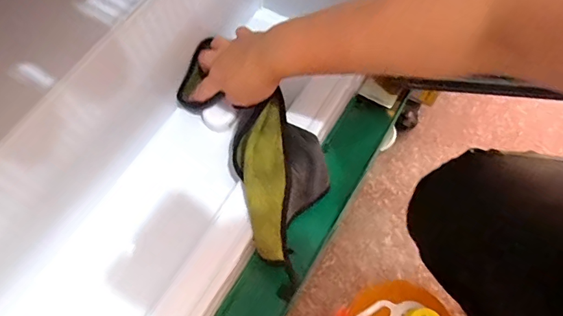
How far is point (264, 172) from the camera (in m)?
0.453
